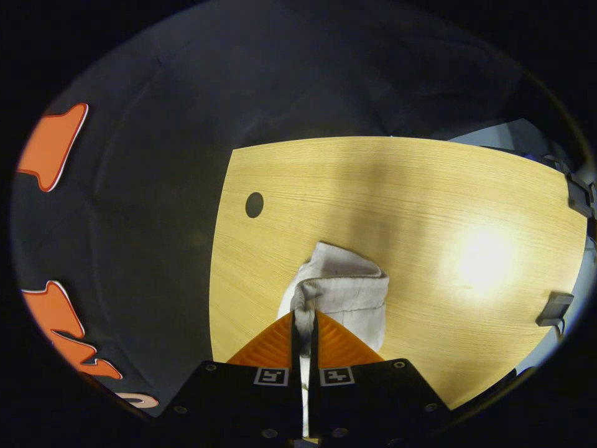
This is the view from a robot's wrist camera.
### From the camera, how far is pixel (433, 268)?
Maybe 19.3 centimeters.

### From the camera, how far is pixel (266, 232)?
Maybe 35.4 centimeters.

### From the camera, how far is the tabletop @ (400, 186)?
Maybe 23.1 centimeters.

